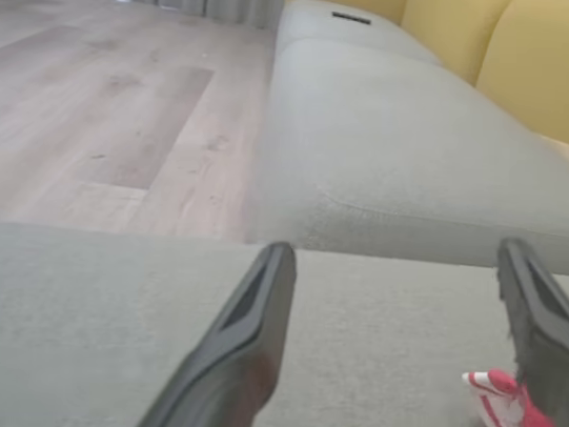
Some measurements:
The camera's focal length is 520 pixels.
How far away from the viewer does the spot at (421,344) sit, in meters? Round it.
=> Approximately 0.32 meters.
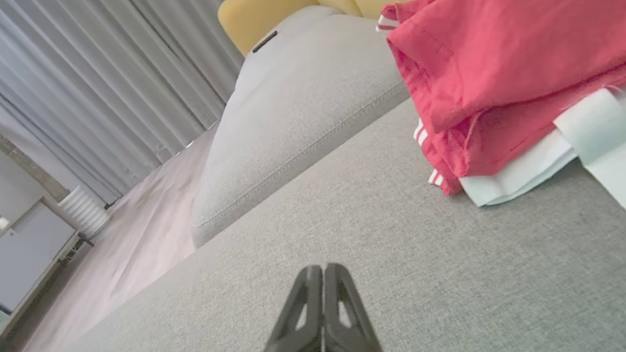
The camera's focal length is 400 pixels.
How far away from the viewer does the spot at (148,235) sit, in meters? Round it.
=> Approximately 2.22 meters.
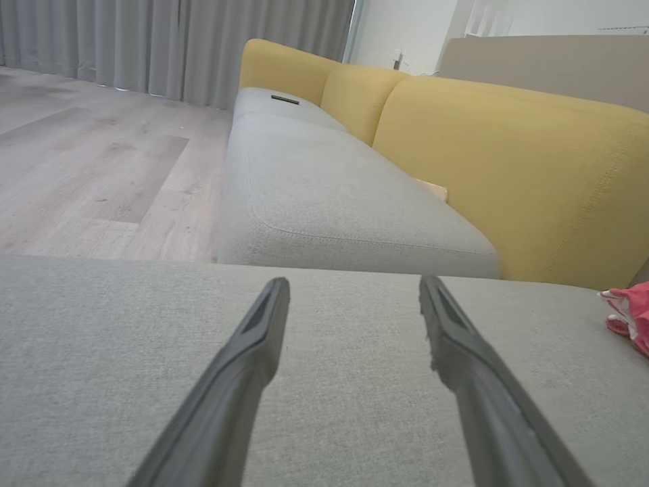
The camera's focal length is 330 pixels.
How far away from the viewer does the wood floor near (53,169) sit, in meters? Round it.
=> Approximately 1.32 meters.
